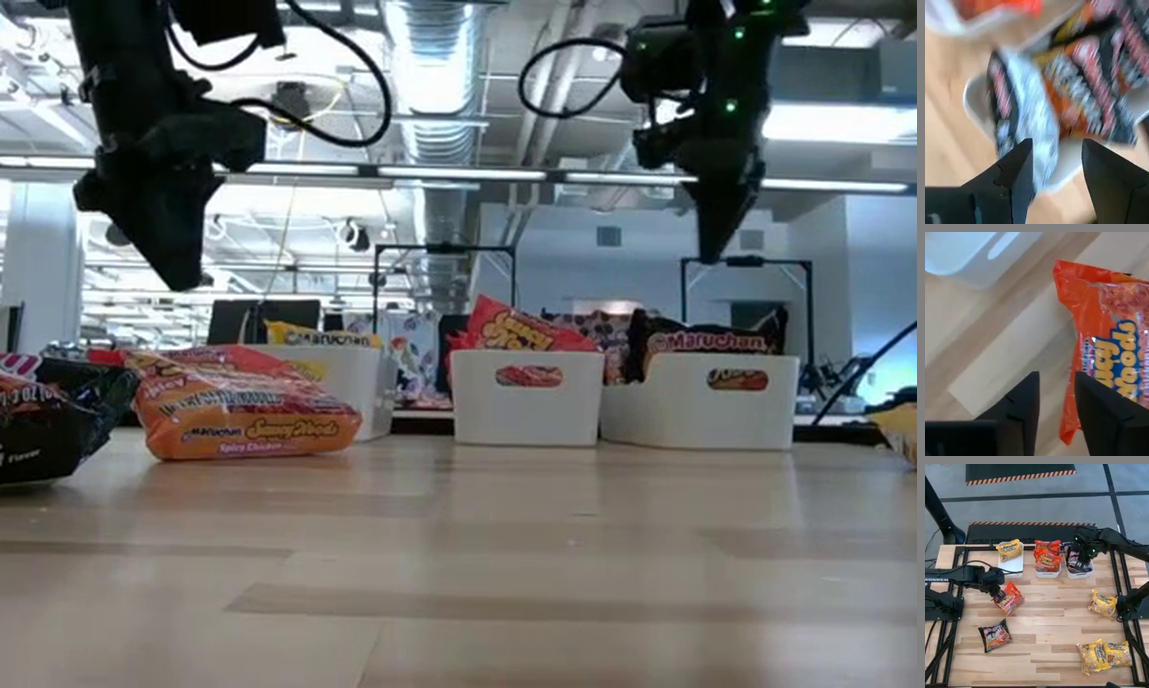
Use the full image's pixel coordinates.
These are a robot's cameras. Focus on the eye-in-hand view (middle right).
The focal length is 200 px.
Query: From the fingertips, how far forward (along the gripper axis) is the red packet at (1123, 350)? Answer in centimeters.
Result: 6.1 cm
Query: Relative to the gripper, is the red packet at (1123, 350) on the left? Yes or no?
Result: no
